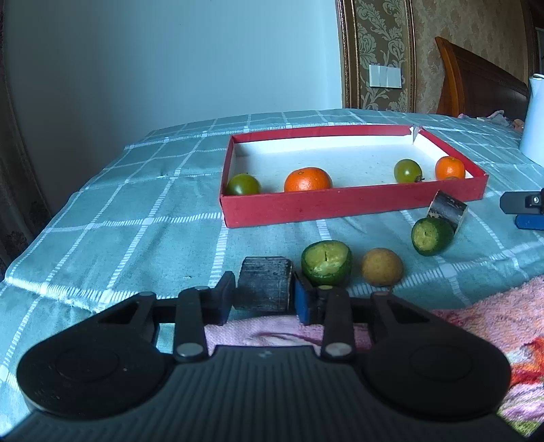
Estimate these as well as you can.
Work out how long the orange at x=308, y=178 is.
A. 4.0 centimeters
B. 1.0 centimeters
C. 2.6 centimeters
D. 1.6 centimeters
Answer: A
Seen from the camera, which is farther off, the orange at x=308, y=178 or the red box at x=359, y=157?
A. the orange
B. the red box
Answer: B
